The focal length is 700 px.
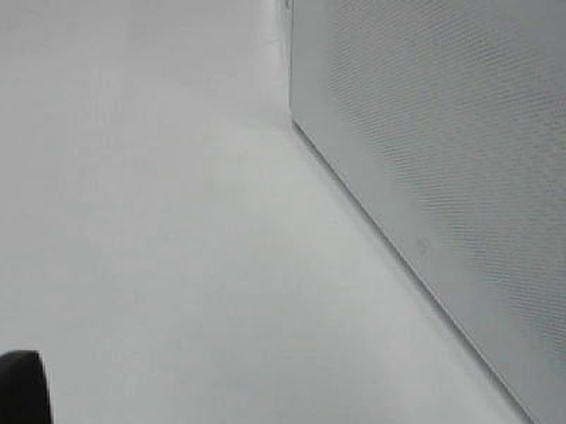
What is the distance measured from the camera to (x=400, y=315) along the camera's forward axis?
1.431 feet

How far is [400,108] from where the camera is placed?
392 mm

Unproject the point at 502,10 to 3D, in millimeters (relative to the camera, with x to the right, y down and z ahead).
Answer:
(92, -85, 290)

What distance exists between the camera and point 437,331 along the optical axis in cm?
42.9

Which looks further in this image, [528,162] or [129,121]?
[129,121]

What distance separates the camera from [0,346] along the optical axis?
0.424m

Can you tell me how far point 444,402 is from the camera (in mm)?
397

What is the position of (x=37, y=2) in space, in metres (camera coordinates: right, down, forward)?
(-0.223, -0.192, 0.665)

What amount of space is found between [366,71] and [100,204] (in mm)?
211

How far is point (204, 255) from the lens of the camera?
46.9 centimetres

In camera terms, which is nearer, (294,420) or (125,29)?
(294,420)

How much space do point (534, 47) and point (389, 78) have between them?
0.120m

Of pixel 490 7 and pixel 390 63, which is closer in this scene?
pixel 490 7

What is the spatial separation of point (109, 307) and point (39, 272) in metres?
0.055

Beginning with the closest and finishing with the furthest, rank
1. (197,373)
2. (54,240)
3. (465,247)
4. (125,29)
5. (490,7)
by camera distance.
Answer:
1. (490,7)
2. (465,247)
3. (197,373)
4. (54,240)
5. (125,29)

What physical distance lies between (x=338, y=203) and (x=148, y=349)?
0.167 meters

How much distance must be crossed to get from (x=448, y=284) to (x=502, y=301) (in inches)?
2.04

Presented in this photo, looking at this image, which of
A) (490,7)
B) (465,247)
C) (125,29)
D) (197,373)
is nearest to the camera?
(490,7)

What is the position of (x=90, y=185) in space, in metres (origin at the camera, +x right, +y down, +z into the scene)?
(-0.136, -0.019, 0.511)

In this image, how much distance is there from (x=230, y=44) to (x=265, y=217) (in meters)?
0.207

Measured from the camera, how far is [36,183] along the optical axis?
0.511 m

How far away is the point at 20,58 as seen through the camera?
60.8 cm

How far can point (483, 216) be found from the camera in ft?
1.163
